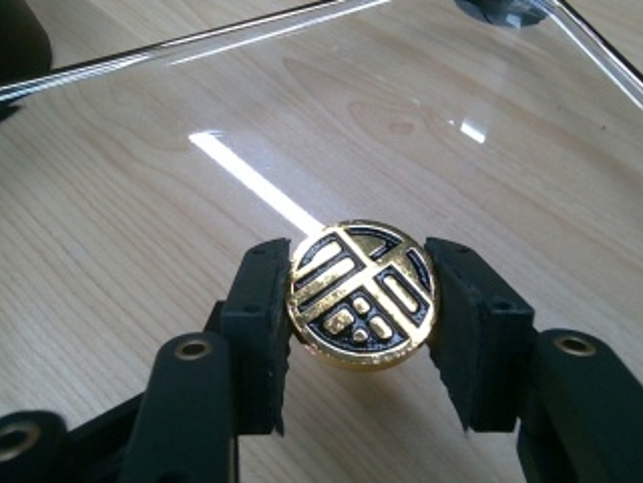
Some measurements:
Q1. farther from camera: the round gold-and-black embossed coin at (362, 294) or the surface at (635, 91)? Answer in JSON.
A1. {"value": "surface at (635, 91)"}

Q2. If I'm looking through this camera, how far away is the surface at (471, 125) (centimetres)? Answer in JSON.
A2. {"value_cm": 17.3}

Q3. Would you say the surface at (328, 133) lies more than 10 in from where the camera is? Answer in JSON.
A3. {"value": false}

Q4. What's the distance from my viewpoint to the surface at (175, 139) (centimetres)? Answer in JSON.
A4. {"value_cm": 17.4}

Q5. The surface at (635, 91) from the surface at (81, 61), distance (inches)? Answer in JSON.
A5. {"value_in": 9.5}

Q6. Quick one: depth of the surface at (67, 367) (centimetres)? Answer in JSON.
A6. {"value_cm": 13.4}

